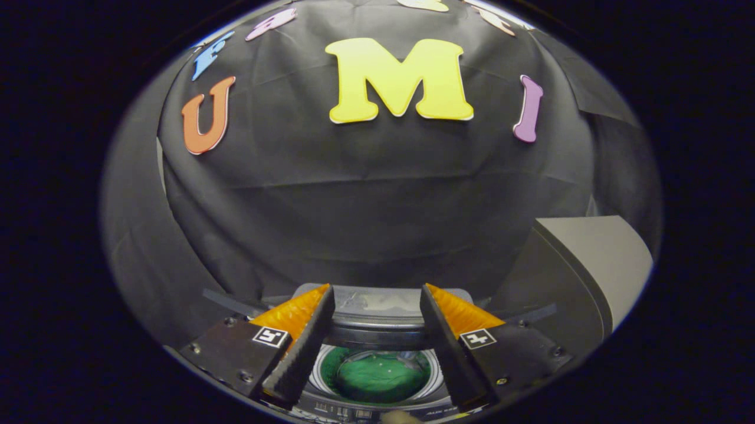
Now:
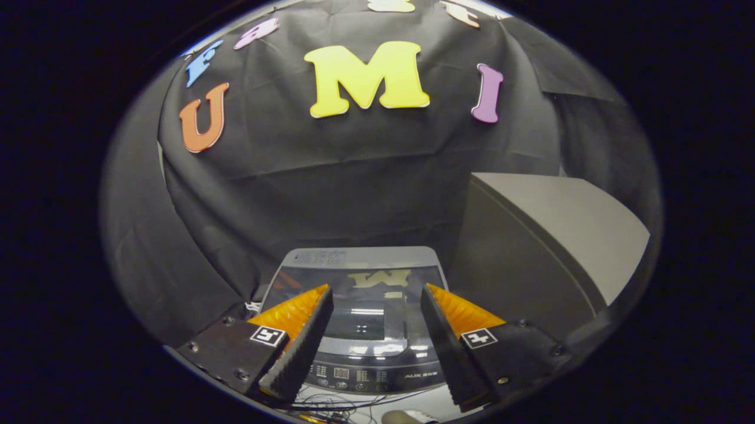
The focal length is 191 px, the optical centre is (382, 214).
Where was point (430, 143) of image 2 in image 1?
[468, 163]
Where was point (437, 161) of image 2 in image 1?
[473, 183]
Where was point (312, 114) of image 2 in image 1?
[332, 118]
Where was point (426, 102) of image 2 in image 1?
[469, 115]
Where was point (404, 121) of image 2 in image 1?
[442, 136]
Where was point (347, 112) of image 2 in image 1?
[375, 119]
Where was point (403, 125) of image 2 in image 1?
[441, 139]
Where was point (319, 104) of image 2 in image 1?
[341, 107]
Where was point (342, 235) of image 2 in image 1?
[358, 258]
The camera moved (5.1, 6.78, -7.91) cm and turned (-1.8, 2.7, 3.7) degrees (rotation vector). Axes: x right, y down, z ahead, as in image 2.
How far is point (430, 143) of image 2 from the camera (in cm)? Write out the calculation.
Same point in image 1: (468, 163)
Lens distortion: too large to triangulate
Depth by eye ≈ 56.1 cm
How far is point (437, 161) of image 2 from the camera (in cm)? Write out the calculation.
Same point in image 1: (473, 183)
Lens distortion: too large to triangulate
Depth by eye ≈ 59.5 cm
